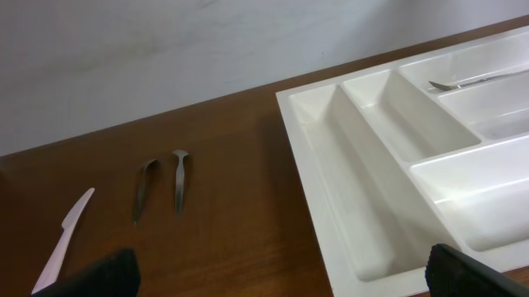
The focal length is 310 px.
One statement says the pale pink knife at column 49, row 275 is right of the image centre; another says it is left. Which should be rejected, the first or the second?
the first
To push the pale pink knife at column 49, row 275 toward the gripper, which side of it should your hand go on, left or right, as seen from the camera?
left
